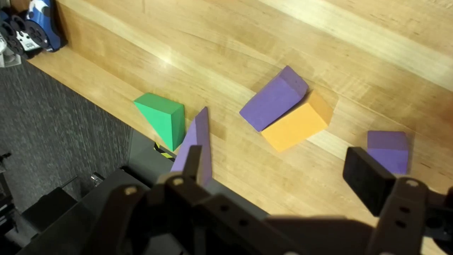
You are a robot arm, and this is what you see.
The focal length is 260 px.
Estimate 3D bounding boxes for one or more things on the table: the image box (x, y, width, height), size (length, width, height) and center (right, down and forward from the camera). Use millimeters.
- purple block: [240, 66, 68, 66], [73, 38, 41], [59, -37, 315] mm
- orange block: [261, 91, 72, 61], [75, 40, 43], [87, -9, 316] mm

